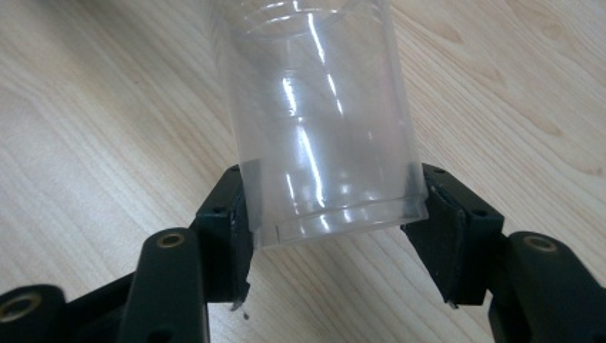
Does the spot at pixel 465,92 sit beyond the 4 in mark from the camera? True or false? true
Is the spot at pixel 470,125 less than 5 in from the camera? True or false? false
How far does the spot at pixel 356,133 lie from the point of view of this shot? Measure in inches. roughly 3.1 in
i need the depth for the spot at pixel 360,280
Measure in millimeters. roughly 156 mm
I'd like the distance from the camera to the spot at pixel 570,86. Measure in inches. roughly 7.9 in
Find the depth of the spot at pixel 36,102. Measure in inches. roughly 6.2 in
